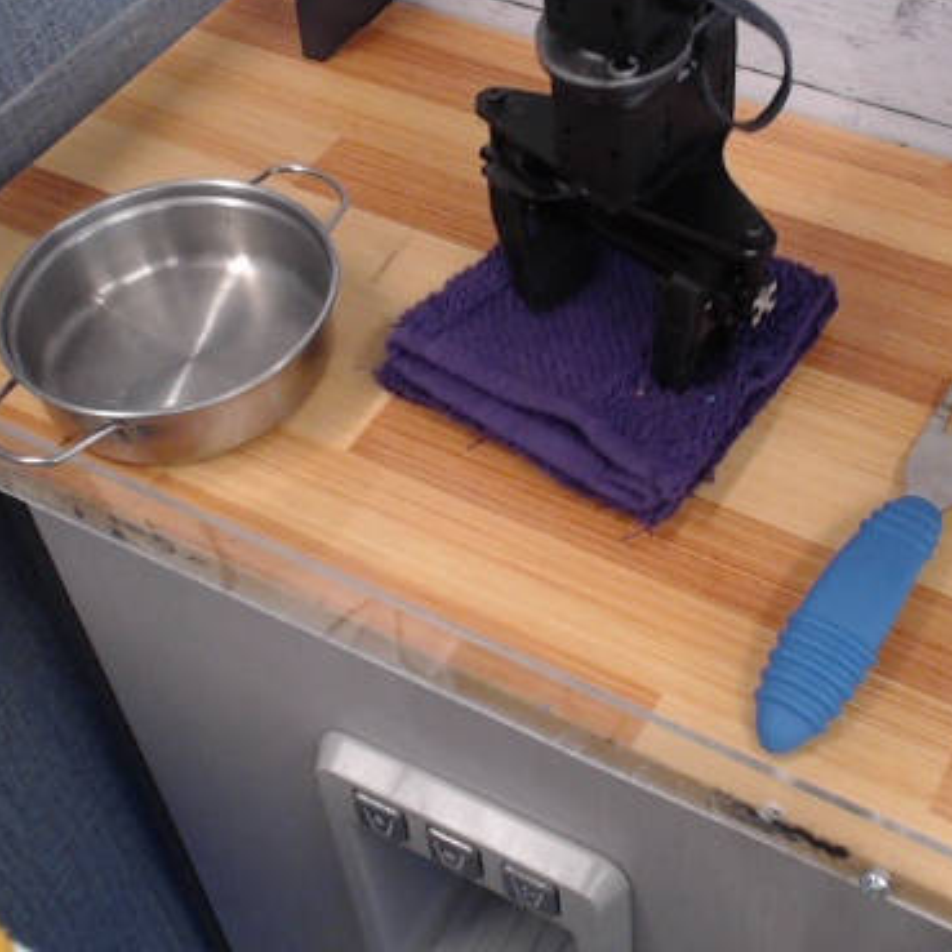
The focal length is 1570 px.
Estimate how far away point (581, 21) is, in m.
0.385
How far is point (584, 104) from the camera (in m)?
0.404
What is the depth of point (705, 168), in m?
0.429
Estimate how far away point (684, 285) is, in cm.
42.0
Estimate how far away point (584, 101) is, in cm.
40.4
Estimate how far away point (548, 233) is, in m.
0.470
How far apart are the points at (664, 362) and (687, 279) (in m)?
0.036
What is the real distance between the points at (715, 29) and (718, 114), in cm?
3.0
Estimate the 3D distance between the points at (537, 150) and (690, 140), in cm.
4.3
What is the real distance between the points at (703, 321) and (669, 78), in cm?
7.1
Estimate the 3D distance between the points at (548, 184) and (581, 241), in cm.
3.5
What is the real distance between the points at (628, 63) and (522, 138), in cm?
6.2
